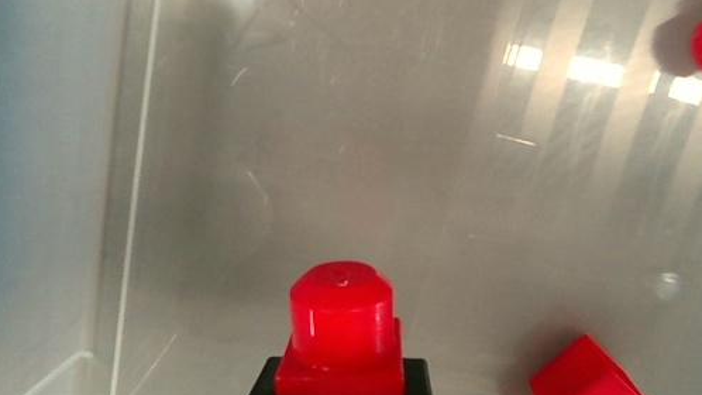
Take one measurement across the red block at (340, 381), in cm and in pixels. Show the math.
True span ≈ 3.1 cm
Endpoints: (276, 381), (403, 381)
Span in the image = 403 − 276 = 127 px
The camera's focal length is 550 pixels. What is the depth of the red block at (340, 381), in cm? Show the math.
Depth = focal length × true span / span in the image = 550 × 3.1 / 127 = 13.4 cm
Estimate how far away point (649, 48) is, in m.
0.224
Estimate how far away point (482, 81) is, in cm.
22.7
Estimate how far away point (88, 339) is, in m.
0.258
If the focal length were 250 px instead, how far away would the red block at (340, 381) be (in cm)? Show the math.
Depth = focal length × true span / span in the image = 250 × 3.1 / 127 = 6.1 cm
